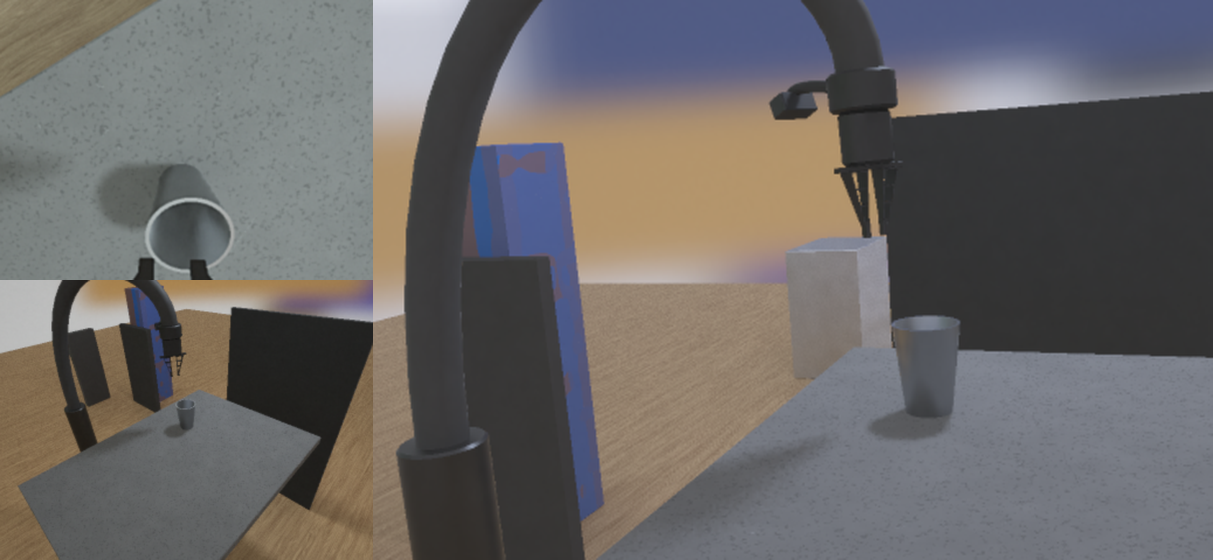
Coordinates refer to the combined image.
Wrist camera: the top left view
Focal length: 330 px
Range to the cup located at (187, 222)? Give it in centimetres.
Depth: 34.2 centimetres.
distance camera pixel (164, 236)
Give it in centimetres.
30.8 centimetres from the camera.
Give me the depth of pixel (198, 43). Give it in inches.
12.7 inches or so.
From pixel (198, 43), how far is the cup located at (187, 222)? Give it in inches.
Roughly 6.9 inches in a straight line.
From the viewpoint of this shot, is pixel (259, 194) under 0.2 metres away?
nope
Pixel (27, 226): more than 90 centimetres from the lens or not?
nope
